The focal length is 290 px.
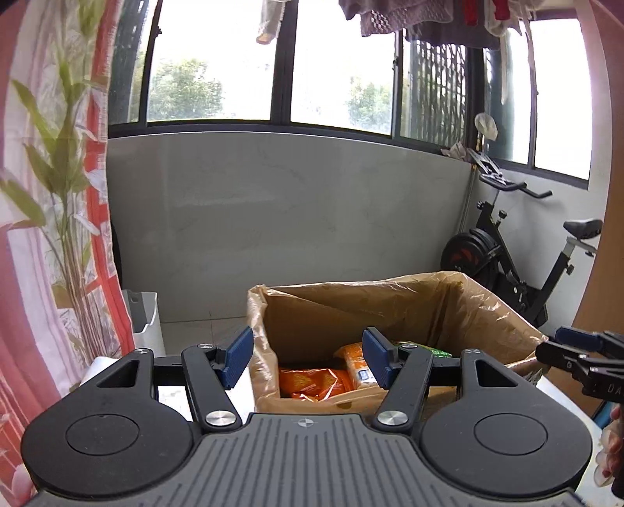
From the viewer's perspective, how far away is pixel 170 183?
1238 millimetres

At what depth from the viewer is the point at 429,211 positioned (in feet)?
5.871

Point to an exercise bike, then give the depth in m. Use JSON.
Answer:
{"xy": [500, 243], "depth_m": 1.396}

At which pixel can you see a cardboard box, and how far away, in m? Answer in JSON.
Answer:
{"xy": [390, 308], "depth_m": 0.373}

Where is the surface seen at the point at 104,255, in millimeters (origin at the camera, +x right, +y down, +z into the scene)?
(-512, -24, 612)

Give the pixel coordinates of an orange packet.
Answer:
[312, 382]

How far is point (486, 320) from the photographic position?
1.020 ft

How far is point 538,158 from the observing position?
4.545ft

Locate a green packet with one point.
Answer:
(438,353)

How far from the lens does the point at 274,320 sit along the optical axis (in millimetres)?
340

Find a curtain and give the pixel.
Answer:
(46,234)

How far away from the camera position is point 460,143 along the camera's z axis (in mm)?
1744

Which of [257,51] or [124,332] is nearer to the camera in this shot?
[124,332]

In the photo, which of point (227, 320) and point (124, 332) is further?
point (227, 320)

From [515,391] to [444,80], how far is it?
7.970 ft

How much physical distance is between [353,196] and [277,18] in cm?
101.8

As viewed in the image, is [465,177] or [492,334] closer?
[492,334]

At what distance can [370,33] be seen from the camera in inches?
40.82

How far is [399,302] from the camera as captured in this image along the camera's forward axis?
0.376m

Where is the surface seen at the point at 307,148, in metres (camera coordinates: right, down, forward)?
(0.006, -0.593, 1.401)

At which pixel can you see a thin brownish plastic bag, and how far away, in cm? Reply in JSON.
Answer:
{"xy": [487, 304], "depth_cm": 31.5}

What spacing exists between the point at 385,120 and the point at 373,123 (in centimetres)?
9.4

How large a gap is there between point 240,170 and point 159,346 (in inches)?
34.61
